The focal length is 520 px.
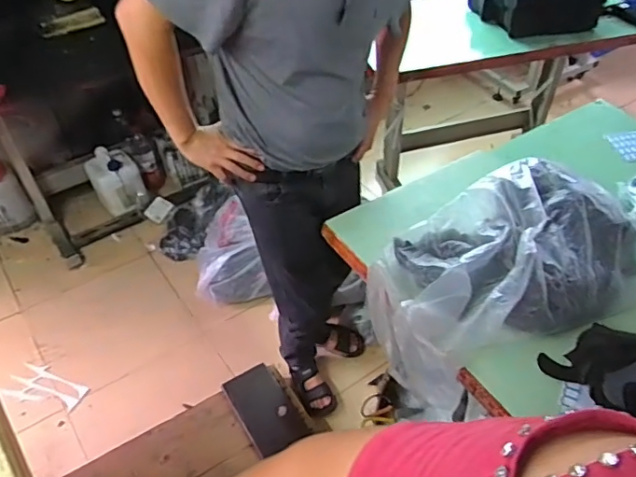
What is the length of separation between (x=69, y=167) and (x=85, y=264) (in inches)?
16.51

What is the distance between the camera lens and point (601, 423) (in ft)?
0.68

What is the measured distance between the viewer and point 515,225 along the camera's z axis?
1.02 meters

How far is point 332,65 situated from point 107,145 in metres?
1.63

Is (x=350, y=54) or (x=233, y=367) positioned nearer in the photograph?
(x=350, y=54)

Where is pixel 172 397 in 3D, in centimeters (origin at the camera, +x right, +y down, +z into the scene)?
(-48.6, 53.5, 176.2)

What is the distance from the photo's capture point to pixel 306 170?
116.6 centimetres

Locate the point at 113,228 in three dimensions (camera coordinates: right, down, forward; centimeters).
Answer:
(-87.3, -3.6, 234.4)

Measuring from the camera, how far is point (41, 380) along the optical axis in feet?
6.04

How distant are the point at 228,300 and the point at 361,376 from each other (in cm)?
56.8

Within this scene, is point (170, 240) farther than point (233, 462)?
Yes

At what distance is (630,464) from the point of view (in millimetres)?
174

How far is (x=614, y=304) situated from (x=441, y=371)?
1.293 feet

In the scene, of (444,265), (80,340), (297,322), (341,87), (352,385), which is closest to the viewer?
(444,265)

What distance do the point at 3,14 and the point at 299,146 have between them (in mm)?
1395

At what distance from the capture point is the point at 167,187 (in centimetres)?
265.3

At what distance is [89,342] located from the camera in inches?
76.94

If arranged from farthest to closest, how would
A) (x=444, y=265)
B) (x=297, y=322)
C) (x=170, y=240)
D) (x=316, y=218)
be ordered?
(x=170, y=240) → (x=297, y=322) → (x=316, y=218) → (x=444, y=265)

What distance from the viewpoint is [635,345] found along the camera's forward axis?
32.81 inches

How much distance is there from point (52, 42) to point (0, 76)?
8.39 inches

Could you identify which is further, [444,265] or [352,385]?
[352,385]

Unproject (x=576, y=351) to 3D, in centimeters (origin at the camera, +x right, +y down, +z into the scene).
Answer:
(48.2, 21.0, 92.4)

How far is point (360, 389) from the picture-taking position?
1753 mm
